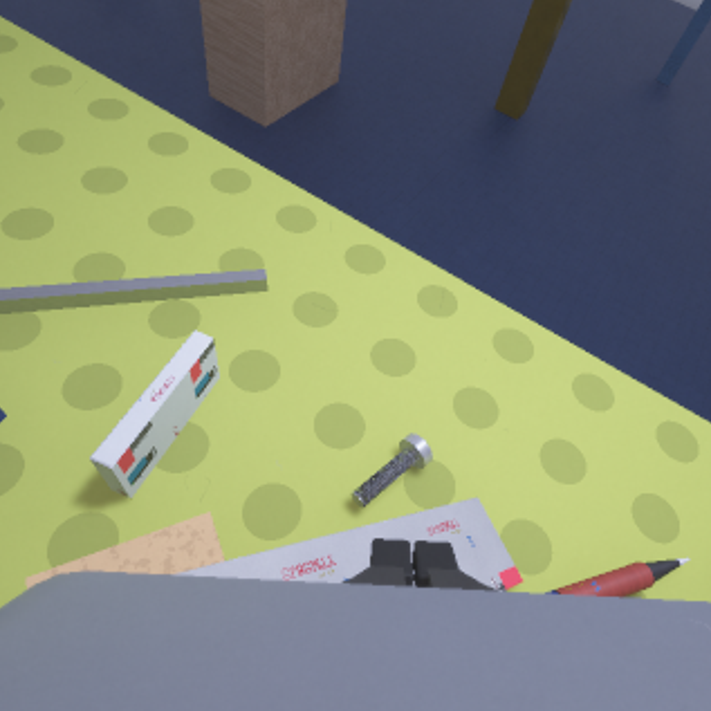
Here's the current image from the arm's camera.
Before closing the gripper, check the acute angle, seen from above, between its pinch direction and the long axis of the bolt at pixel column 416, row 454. 46 deg
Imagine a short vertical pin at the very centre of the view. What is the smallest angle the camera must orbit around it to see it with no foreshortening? 54 deg
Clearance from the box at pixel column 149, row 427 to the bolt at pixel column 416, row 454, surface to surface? 3.7 inches
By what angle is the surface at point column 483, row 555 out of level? 29 deg
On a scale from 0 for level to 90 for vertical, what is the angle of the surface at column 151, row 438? 89 deg
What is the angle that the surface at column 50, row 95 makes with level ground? 0 deg
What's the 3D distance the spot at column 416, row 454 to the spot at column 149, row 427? 5.1 inches
